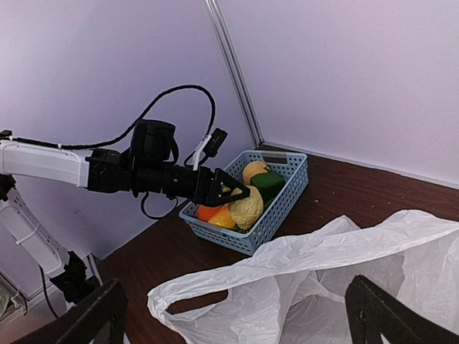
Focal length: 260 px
The plastic bag near [286, 290], left of the hand or right of it?
(1) left (2) right
2
The yellow fruit near [246, 211], left of the hand or right of it?
(1) left (2) right
2
Project the fingertip-to-yellow fruit near [246, 211] vector onto the approach axis: how long is it?
(1) 355 mm (2) 739 mm
1
Along the approach axis only, how far from the fingertips to the plastic bag near [286, 290]?
(1) 281 mm (2) 518 mm (3) 152 mm (4) 83 mm
3
